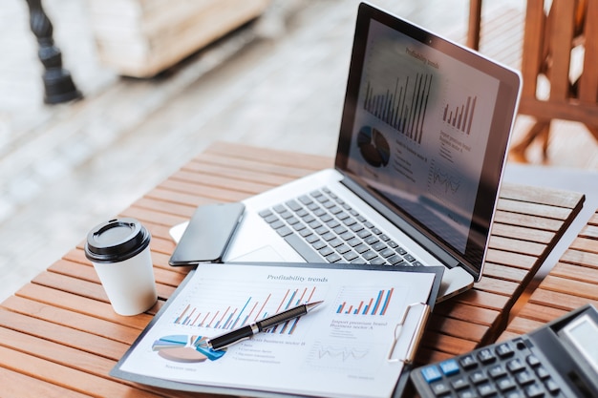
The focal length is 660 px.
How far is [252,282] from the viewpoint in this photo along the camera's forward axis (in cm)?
85

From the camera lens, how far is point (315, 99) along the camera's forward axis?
2764 millimetres

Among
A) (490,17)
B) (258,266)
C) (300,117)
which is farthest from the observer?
(300,117)

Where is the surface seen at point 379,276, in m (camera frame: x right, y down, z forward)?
(0.10, 0.10, 0.82)

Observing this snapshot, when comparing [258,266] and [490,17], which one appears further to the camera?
[490,17]

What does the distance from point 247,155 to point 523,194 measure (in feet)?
1.62

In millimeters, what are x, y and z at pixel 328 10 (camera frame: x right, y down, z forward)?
(163, -1055, 3689)

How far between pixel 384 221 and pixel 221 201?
293 mm

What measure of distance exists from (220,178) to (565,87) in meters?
0.98

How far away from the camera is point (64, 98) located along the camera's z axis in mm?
2826

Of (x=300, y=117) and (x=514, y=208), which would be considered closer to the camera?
(x=514, y=208)

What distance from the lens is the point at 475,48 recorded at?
5.53ft

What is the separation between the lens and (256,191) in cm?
110

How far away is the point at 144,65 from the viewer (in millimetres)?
2869

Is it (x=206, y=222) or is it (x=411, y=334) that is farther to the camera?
(x=206, y=222)

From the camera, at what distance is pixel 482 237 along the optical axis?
0.79 meters

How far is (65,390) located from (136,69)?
91.7 inches

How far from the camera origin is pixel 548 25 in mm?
1686

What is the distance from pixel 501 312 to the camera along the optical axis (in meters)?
0.80

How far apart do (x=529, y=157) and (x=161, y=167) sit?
4.26 feet

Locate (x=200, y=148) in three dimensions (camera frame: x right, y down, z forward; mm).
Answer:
(-369, -189, 2453)

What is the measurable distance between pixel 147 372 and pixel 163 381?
3 centimetres

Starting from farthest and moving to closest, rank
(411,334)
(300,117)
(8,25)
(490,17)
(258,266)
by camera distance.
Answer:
(8,25), (300,117), (490,17), (258,266), (411,334)
